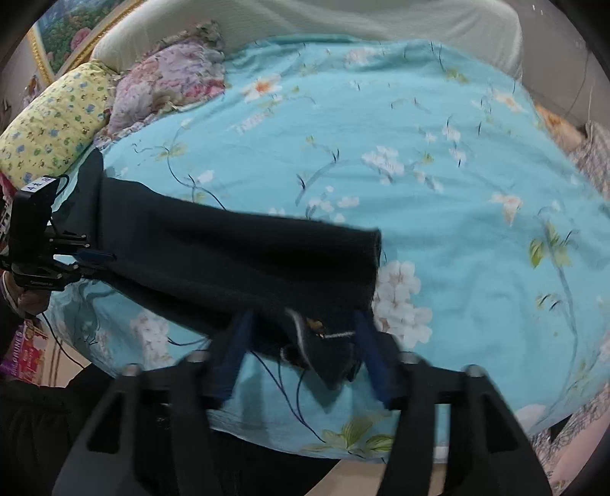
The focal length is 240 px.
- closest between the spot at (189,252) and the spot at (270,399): The spot at (270,399)
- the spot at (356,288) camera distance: 15.3 cm
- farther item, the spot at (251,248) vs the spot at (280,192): The spot at (280,192)
